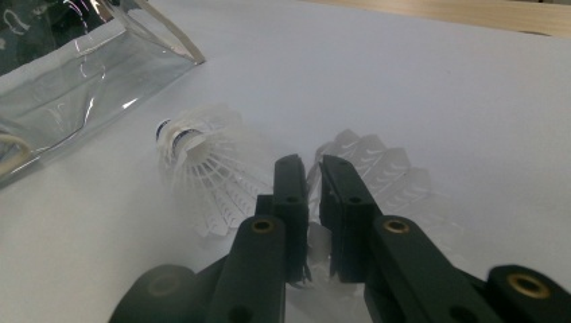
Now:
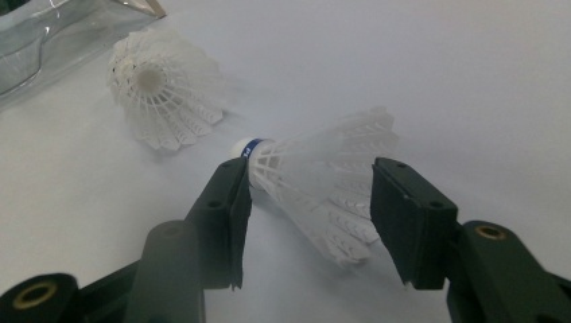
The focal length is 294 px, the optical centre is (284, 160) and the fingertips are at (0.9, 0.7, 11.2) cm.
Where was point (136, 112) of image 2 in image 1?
[182, 189]
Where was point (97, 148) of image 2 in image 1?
[140, 222]
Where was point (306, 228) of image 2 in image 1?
out of view
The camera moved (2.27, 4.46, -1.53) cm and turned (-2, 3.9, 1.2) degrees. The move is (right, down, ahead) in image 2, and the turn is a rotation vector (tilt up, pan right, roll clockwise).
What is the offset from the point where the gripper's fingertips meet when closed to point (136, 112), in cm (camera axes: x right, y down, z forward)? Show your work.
In image 1: (182, 189)
Lens distortion: small
With the camera's turn undone = (182, 189) rotated by (2, -3.9, -1.2) degrees = (160, 182)
Disparity in y = 182 - 112 = 70 px
Pixels from centre = 182 - 160 = 22 px
Depth = (focal length · move down - pixels from centre · move ahead) / disparity = (294 · 4.46 - 22 · (-1.53)) / 70 = (1311.24 - (-33.66)) / 70 = 1344.9 / 70 = 19.2 cm
Right of the camera = (x - centre x) · depth / focal length = (136 - 284) · 19.2 / 294 = -9.7 cm
Down from the camera = (y - centre y) · depth / focal length = (112 - 160) · 19.2 / 294 = -3.1 cm
From the fingertips = (right, down, depth) - fingertips = (-9.7, -3.1, 19.2) - (0.9, 0.7, 11.2) = (-10.6, -3.8, 8.0) cm
Between the fingers? no
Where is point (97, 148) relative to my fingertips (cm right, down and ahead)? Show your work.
In image 1: (140, 222)
Lens distortion: small
With the camera's turn undone = (140, 222) rotated by (2, -3.9, -1.2) degrees = (117, 217)
Disparity in y = 217 - 148 = 69 px
Pixels from centre = 217 - 160 = 57 px
Depth = (focal length · move down - pixels from centre · move ahead) / disparity = (294 · 4.46 - 57 · (-1.53)) / 69 = (1311.24 - (-87.21)) / 69 = 1398.45 / 69 = 20.3 cm
Right of the camera ≈ -13.1 cm
Down from the camera ≈ -0.9 cm
From the fingertips = (right, down, depth) - fingertips = (-13.1, -0.9, 20.3) - (0.9, 0.7, 11.2) = (-14.0, -1.6, 9.1) cm
Between the fingers? no
